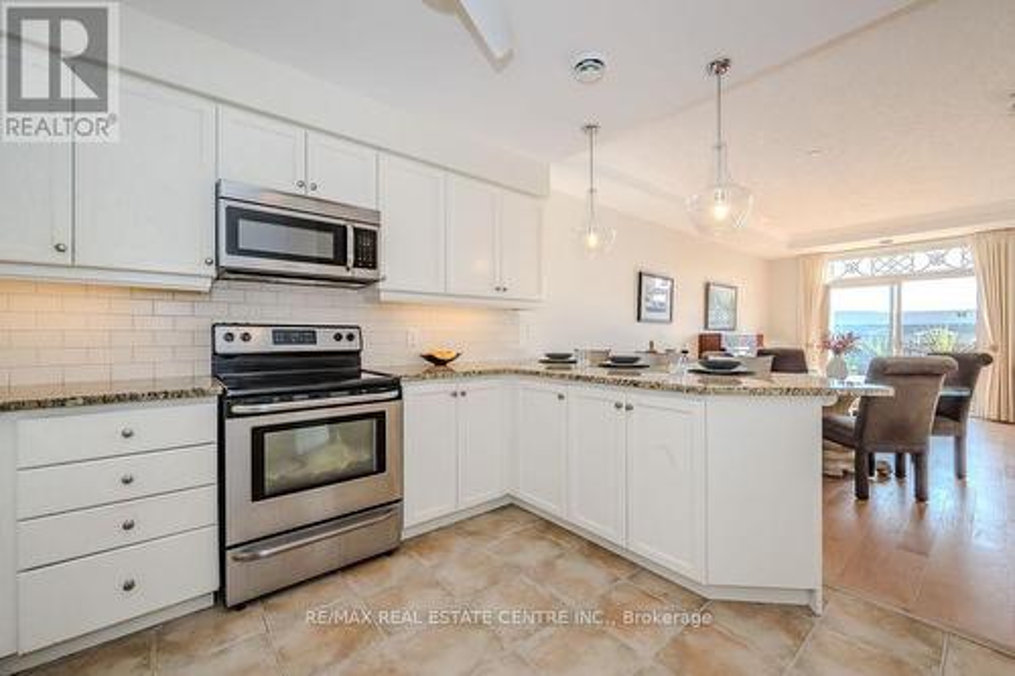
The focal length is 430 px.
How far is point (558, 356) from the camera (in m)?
3.266
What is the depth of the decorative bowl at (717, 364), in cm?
234.0
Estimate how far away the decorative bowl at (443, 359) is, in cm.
283.4
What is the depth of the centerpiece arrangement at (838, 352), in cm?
233.4
